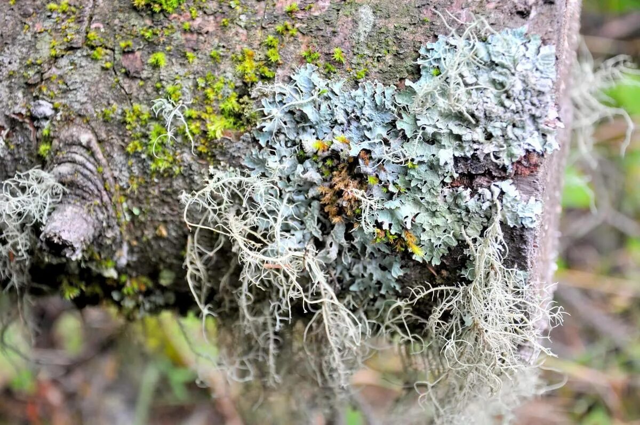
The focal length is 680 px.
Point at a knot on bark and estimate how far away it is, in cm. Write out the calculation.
Position in the image: (81, 197)
Opposite edges: (79, 258), (81, 127)
Apparent size = √((81 − 79)² + (258 − 127)²) = 131 px
Actual size ≈ 3.9 cm
Distance from the camera = focal length × actual size / apparent size = 680 × 3.9 / 131 = 20.2 cm
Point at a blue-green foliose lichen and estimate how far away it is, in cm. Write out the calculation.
Position in the image: (406, 154)
Opposite edges: (275, 213), (551, 88)
Apparent size = √((551 − 275)² + (213 − 88)²) = 303 px
Actual size ≈ 8.4 cm
Distance from the camera = focal length × actual size / apparent size = 680 × 8.4 / 303 = 18.9 cm
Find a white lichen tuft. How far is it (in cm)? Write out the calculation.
Position in the image: (269, 272)
Opposite edges: (205, 186), (348, 382)
Apparent size = √((348 − 205)² + (382 − 186)²) = 243 px
Actual size ≈ 7.1 cm
Distance from the camera = focal length × actual size / apparent size = 680 × 7.1 / 243 = 19.9 cm
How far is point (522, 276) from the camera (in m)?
0.190
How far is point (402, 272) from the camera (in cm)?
19.6
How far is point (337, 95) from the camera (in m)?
0.191
